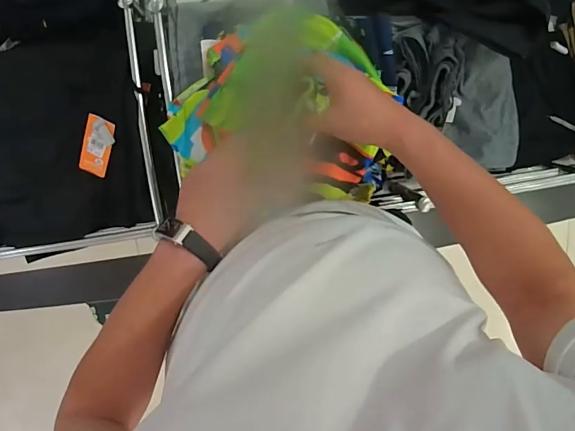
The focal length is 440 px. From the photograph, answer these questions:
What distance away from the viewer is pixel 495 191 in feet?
1.275

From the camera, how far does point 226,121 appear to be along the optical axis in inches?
24.23

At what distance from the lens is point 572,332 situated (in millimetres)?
279

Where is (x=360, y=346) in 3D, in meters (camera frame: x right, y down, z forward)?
(0.047, 0.083, 0.264)

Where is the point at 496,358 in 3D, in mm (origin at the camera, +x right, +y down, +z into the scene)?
(135, 91, 246)

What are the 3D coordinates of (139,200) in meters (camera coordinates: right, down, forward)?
(-0.230, -0.023, 0.650)

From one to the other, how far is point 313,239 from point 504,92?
0.545 metres

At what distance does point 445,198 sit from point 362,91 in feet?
0.469

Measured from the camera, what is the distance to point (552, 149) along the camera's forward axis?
835 millimetres

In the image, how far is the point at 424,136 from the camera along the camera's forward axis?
1.395 ft

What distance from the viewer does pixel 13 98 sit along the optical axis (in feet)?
2.009

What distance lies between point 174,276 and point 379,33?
443 mm

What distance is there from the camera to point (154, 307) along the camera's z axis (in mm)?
392

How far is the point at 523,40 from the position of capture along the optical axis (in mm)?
579

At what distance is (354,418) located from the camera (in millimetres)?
216
